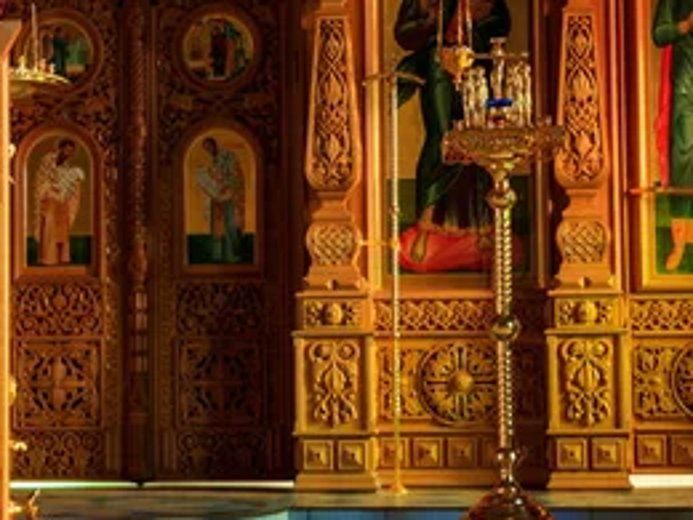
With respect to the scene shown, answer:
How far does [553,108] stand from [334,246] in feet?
4.46

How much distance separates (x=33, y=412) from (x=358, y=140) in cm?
240

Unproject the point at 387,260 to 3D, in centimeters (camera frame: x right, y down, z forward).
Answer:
(21, 0, 1070)

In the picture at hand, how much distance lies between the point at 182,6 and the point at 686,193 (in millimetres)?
2941

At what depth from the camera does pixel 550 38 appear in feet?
35.2

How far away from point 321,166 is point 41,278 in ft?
6.00

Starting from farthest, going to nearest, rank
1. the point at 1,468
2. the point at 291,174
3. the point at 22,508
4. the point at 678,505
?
the point at 291,174 → the point at 678,505 → the point at 22,508 → the point at 1,468

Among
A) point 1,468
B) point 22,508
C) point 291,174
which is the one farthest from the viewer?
point 291,174

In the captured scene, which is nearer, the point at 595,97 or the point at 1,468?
the point at 1,468

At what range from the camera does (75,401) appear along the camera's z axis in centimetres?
1123

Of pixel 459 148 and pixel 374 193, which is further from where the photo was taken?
pixel 374 193

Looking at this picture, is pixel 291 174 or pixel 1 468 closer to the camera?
pixel 1 468

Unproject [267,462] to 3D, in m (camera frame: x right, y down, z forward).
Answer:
(-0.43, 1.10, 11.20)

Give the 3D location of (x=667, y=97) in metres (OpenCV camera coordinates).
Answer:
(1.67, -0.85, 10.79)

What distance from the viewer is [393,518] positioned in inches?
372

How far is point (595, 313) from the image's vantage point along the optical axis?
1046 centimetres

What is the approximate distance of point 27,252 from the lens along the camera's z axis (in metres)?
11.3

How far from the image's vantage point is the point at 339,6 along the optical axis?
10.5 m

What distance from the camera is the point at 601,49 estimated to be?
34.9 ft

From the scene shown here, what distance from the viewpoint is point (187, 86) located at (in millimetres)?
11327

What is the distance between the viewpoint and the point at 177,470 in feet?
36.8

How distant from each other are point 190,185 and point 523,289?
1.97 metres

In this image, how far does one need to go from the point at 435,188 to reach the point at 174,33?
1796 mm
